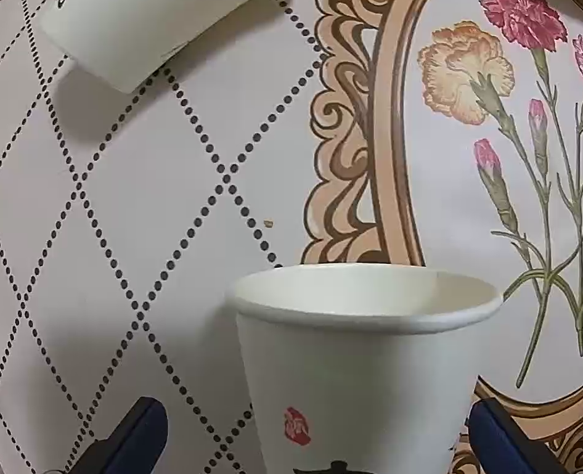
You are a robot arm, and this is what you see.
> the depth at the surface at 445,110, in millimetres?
128
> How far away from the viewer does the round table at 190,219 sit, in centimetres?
13.4
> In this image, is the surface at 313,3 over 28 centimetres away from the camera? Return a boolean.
False
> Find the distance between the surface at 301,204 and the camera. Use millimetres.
130
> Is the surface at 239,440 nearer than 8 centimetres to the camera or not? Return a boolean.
False
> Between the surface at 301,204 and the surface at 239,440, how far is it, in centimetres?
9.0
